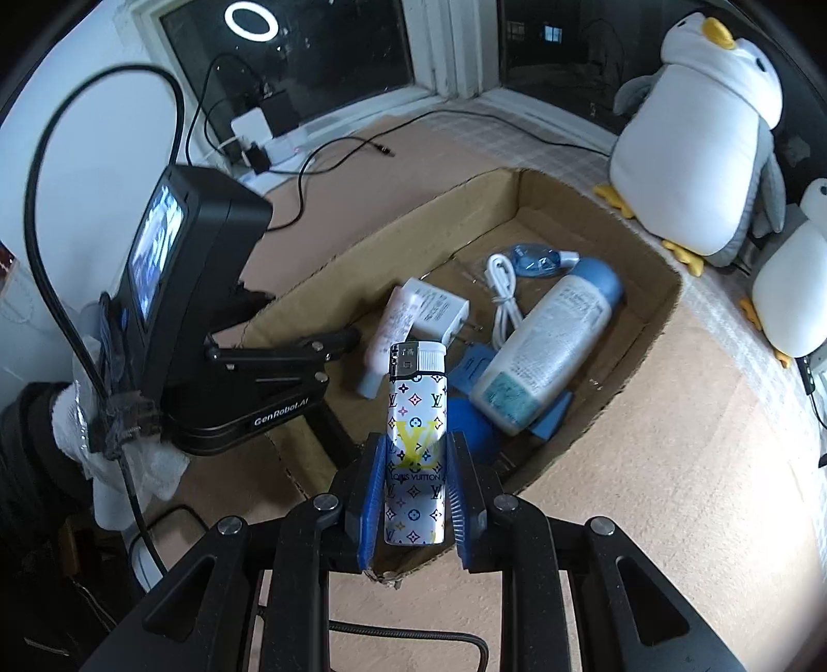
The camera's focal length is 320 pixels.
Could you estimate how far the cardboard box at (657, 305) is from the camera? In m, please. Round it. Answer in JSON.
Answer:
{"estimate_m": 0.19}
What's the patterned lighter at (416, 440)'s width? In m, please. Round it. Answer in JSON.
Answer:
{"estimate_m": 0.02}
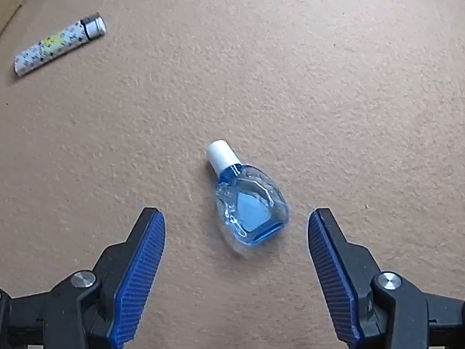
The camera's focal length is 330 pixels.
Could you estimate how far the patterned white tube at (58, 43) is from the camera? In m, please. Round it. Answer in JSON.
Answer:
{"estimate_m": 0.23}
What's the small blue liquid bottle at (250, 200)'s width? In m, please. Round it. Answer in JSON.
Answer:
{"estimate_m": 0.03}
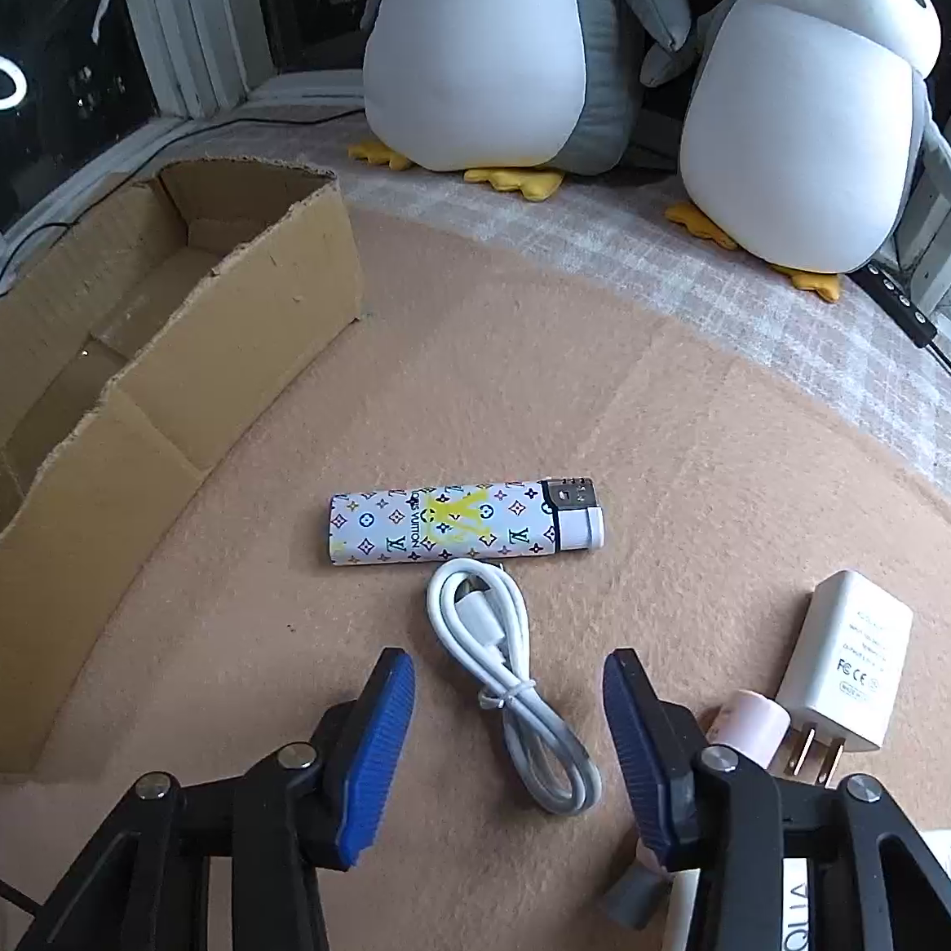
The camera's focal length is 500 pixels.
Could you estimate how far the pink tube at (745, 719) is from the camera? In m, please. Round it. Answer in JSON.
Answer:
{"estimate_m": 0.11}
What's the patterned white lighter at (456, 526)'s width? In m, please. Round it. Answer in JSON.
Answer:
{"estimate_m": 0.02}
